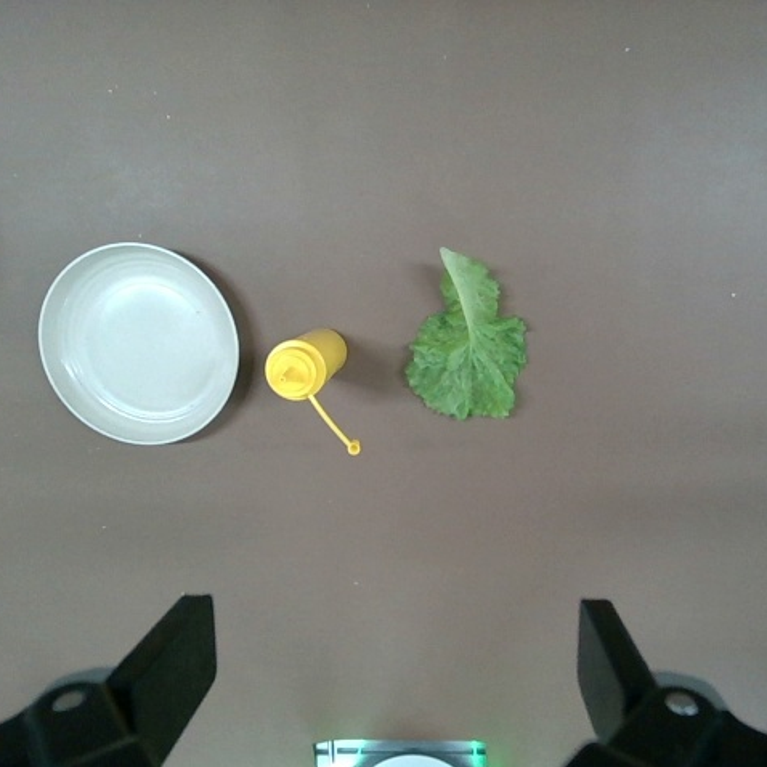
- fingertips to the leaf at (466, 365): 44.9 cm
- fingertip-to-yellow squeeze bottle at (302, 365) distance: 33.6 cm
